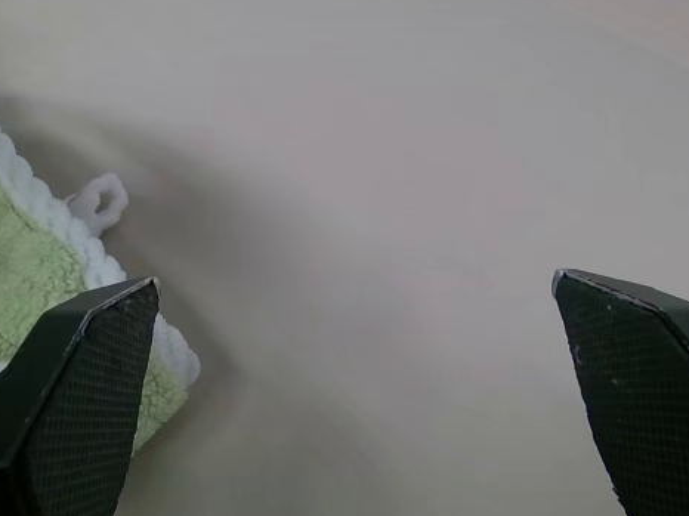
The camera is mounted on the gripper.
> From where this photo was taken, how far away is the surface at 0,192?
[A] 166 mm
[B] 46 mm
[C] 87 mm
[A]
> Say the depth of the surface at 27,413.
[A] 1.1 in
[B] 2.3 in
[B]
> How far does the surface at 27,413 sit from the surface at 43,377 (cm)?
0.5 cm
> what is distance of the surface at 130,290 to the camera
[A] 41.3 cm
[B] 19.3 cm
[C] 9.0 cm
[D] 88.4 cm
[C]
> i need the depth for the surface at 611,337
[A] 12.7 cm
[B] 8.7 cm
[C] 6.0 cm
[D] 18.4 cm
[B]
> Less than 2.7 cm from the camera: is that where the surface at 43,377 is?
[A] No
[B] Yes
[A]
